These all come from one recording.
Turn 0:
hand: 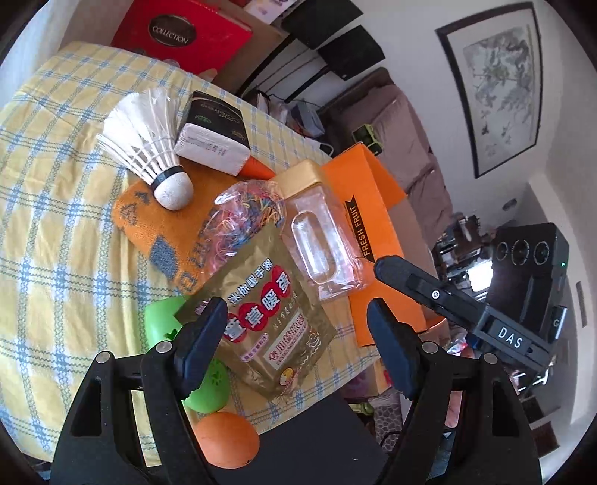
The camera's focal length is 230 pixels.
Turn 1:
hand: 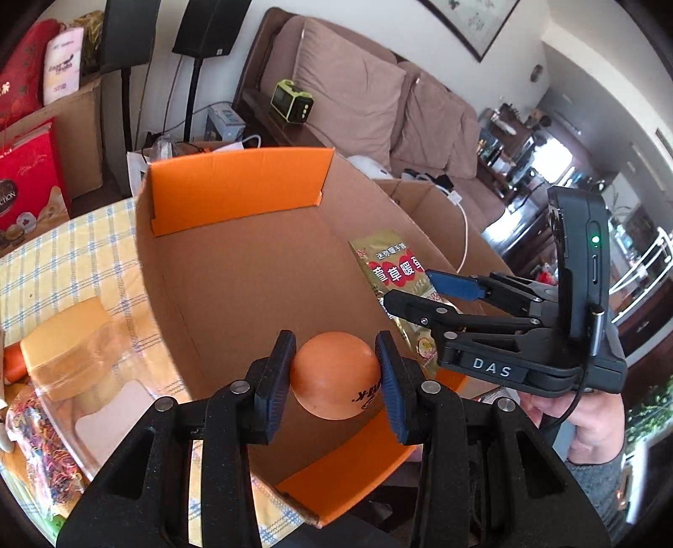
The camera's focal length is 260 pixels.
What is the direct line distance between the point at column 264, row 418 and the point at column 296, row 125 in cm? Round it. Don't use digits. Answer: sixty-nine centimetres
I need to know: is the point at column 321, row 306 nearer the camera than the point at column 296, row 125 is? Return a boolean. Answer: true
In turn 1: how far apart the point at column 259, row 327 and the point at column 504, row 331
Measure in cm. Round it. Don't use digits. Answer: twenty centimetres
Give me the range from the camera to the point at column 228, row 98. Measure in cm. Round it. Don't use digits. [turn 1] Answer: seventy-eight centimetres
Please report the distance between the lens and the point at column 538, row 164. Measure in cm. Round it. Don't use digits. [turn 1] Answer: two hundred seventy centimetres
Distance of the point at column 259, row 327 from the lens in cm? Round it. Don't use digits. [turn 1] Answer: twenty-three centimetres
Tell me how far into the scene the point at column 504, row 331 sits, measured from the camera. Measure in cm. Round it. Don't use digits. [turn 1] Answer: twelve centimetres
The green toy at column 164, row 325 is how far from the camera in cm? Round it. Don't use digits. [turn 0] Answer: ten centimetres
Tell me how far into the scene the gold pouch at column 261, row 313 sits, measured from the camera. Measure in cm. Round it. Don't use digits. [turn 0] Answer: thirteen centimetres
